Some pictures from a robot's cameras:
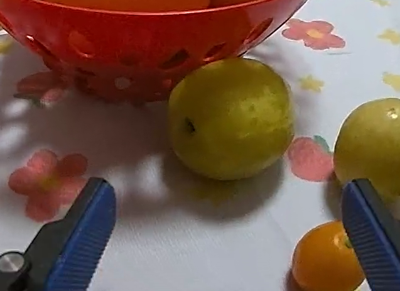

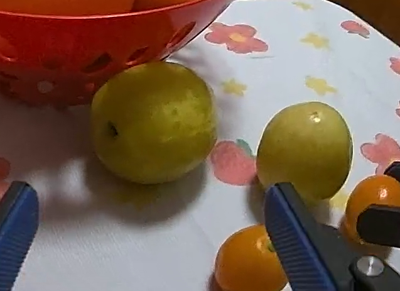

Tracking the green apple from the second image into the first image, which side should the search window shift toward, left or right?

Right

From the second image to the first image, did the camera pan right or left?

Left

